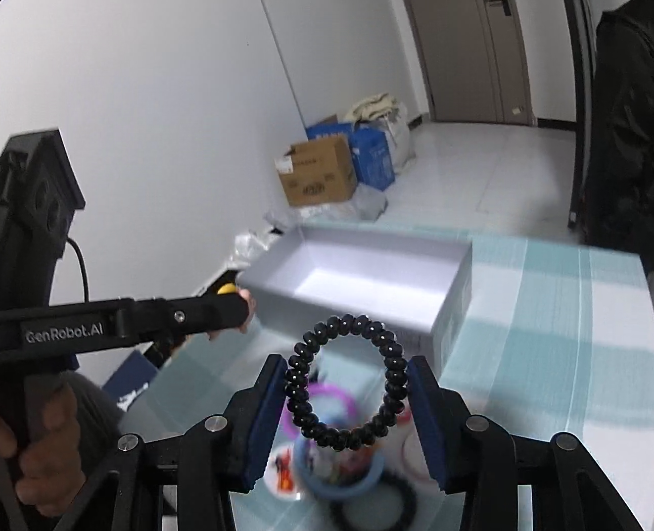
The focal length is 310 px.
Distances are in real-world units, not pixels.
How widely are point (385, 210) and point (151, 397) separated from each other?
1.174 m

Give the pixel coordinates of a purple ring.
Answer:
(326, 390)

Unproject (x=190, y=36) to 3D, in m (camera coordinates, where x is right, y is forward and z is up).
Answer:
(-0.494, 0.797, 0.810)

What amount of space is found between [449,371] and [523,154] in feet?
5.678

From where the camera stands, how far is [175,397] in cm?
25.4

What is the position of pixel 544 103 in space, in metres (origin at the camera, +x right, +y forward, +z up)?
(1.538, 1.621, 1.208)

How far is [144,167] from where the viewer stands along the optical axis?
830 mm

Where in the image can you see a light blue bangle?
(340, 481)

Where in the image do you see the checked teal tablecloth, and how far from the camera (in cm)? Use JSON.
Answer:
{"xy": [567, 335], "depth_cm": 18.6}

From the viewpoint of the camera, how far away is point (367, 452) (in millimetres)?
162

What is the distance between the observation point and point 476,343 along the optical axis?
0.705 feet

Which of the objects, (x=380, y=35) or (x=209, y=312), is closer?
(x=209, y=312)

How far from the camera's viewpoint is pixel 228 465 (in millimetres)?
63

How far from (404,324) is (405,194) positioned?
4.218ft

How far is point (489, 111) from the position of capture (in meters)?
1.949

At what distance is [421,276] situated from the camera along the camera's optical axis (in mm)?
268

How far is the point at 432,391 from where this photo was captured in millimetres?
88

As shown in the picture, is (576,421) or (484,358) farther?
(484,358)

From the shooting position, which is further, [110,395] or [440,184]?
[440,184]

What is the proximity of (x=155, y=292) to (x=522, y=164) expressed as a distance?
1.747m
